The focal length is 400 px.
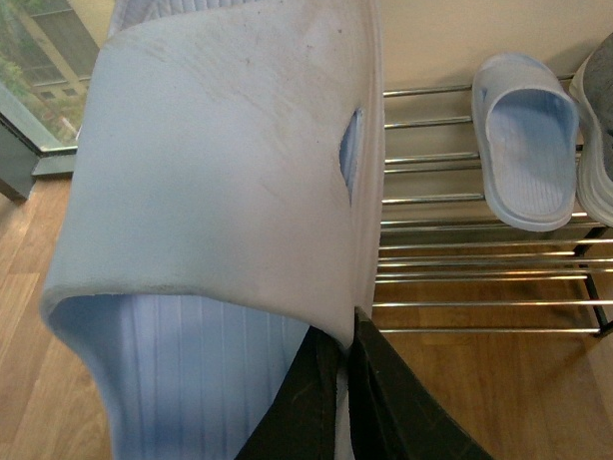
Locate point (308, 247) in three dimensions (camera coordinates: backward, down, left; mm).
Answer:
(-77, 4, 0)

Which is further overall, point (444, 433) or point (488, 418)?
point (488, 418)

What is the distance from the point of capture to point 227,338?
12.8cm

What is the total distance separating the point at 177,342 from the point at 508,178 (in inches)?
14.78

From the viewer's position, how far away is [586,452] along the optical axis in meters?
0.605

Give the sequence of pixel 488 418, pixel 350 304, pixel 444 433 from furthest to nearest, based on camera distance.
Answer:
pixel 488 418, pixel 350 304, pixel 444 433

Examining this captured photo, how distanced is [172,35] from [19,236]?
3.792ft

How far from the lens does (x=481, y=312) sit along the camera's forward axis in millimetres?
739

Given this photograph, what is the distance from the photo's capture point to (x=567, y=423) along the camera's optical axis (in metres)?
0.628

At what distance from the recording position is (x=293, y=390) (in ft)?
0.220

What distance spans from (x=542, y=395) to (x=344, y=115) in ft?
2.427

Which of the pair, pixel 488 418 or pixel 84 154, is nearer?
pixel 84 154

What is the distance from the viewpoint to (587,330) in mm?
685

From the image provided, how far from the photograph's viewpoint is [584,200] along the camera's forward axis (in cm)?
38.6

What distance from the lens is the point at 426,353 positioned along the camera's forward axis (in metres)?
0.722

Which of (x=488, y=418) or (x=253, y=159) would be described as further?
(x=488, y=418)

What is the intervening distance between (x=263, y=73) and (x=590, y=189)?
0.402m

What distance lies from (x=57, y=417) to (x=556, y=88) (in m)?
0.942

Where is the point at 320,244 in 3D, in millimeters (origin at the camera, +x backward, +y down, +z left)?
(-80, 3, -3)

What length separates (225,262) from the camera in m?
0.069

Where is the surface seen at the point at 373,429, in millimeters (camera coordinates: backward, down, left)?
(-66, 33, -11)

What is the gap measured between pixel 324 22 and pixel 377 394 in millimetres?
87

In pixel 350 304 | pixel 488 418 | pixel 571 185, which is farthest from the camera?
pixel 488 418
